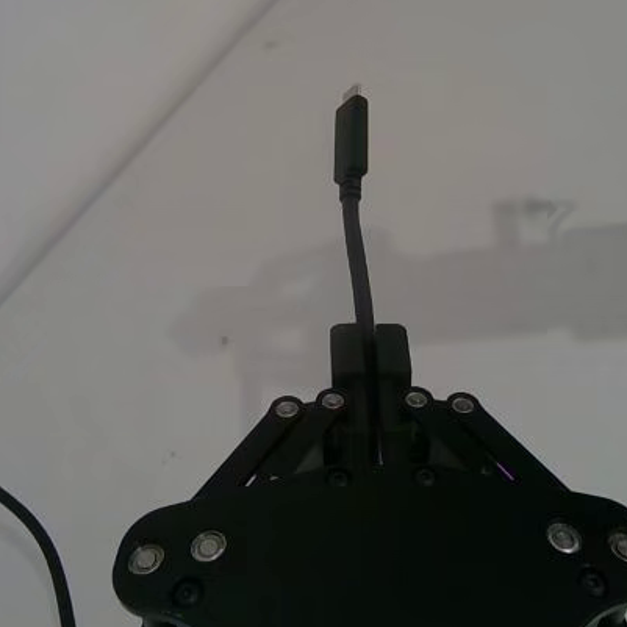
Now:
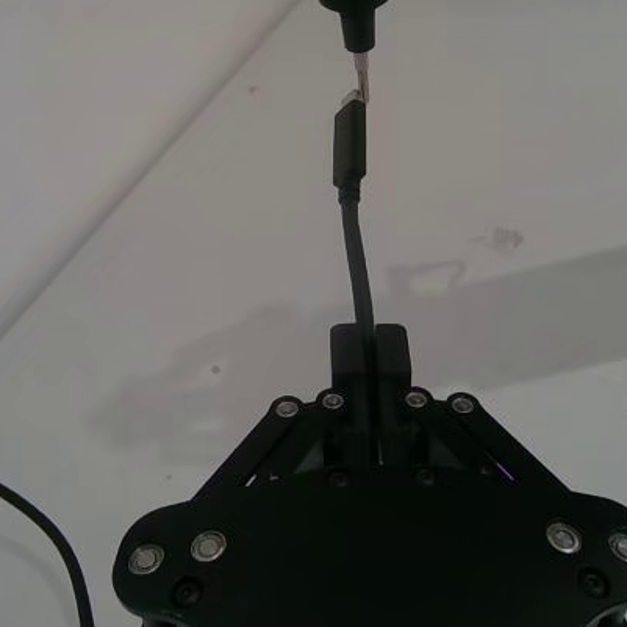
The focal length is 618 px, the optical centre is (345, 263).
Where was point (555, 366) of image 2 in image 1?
[589, 348]
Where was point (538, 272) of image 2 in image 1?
[571, 246]
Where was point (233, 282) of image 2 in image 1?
[244, 249]
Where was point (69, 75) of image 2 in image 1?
[73, 26]
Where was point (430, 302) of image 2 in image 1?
[454, 275]
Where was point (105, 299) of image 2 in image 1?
[110, 265]
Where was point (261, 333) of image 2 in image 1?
[273, 304]
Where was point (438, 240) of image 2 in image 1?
[463, 209]
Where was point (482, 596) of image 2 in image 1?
on the gripper
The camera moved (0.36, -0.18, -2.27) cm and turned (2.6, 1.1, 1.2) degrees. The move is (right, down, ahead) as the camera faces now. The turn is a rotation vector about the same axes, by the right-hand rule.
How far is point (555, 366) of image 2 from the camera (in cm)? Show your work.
Same point in image 1: (589, 348)
Lens distortion: small
Without the rotation = (589, 348) rotated by (-2.6, -1.1, -1.2) degrees = (579, 371)
Disparity in x = 579 − 555 = 24 px
Pixels from centre = 579 − 345 = 234 px
Depth = (focal length × move right − pixels from centre × move ahead) / disparity = (618 × 0.36 − 234 × (-2.27)) / 24 = (222.48 − (-531.18)) / 24 = 753.66 / 24 = 31.4 cm
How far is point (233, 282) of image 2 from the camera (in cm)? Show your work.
Same point in image 1: (244, 249)
Lens distortion: small
Without the rotation = (244, 249) rotated by (-2.6, -1.1, -1.2) degrees = (232, 279)
Disparity in y = 279 − 282 = -3 px, too small to triangulate
Depth by eye ≈ 39.1 cm
